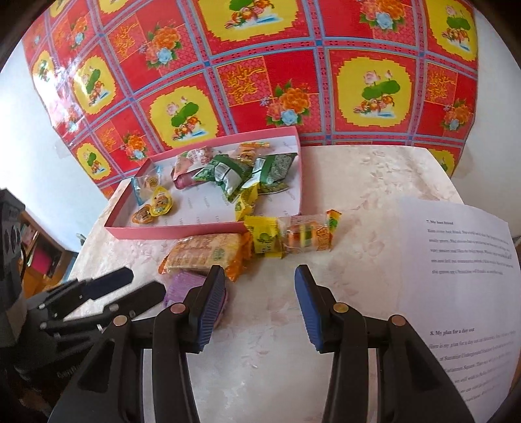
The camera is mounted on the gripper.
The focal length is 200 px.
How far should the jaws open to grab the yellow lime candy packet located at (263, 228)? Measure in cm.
2.1 cm
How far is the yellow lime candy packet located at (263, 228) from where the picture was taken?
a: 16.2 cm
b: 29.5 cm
a: 16.2 cm
